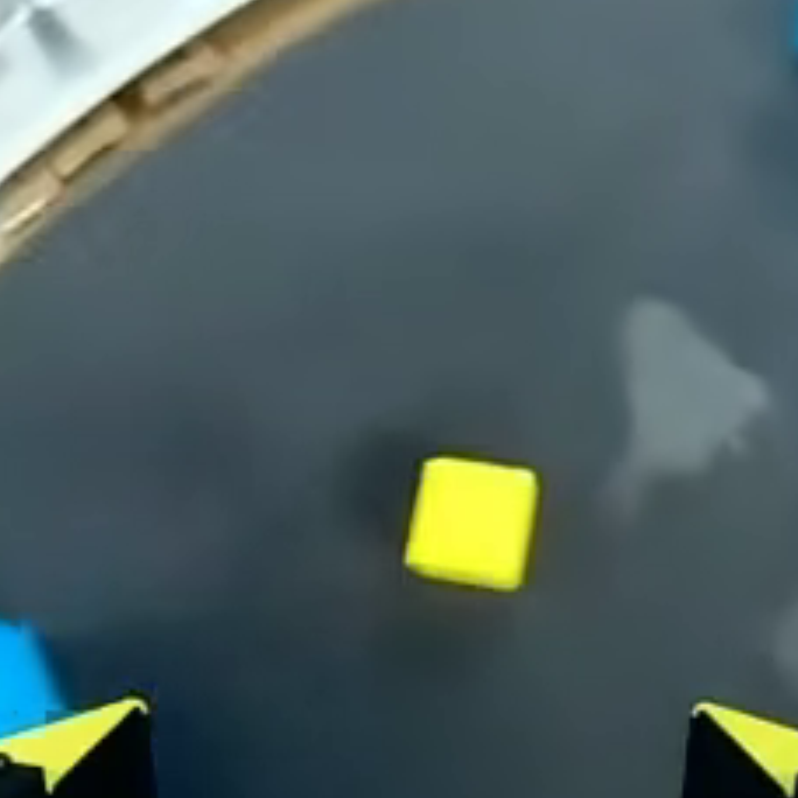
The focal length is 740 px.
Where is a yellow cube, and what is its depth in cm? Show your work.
Position in the image: (470, 509)
Endpoints: (462, 584), (482, 463)
Size in the image = √((482 − 462)² + (584 − 463)²) = 123 px
True size ≈ 3.5 cm
Depth = focal length × true size / size in the image = 740 × 3.5 / 123 = 21.1 cm
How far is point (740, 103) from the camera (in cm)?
27.8
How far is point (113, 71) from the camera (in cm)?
122.4
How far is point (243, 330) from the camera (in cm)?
27.4
